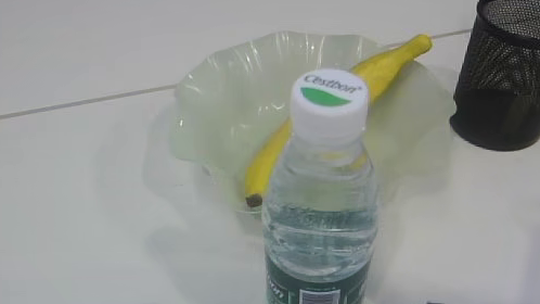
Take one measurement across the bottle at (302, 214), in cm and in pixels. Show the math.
Actual size ~ 5.5 cm
Edges: (262, 214), (376, 214)
Size in the image = 376 - 262 = 114 px
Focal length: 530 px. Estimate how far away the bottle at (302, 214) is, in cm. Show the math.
Distance = focal length * actual size / size in the image = 530 * 5.5 / 114 = 25.6 cm
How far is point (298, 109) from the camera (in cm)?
21.3
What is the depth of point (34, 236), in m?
0.39
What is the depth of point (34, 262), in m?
0.38
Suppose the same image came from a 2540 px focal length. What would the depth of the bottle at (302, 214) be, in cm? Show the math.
Distance = focal length * actual size / size in the image = 2540 * 5.5 / 114 = 122.5 cm
